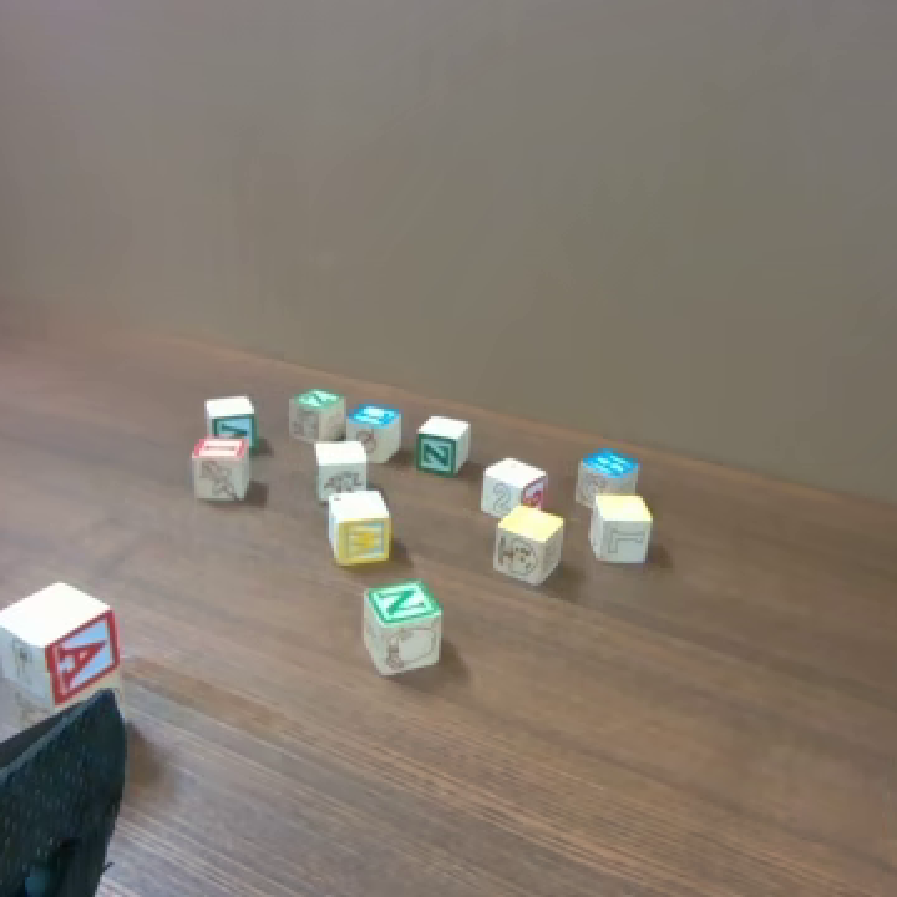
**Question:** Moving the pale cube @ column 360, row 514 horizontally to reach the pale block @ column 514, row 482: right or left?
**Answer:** Right.

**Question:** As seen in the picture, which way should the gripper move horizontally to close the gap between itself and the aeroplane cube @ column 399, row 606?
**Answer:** Left.

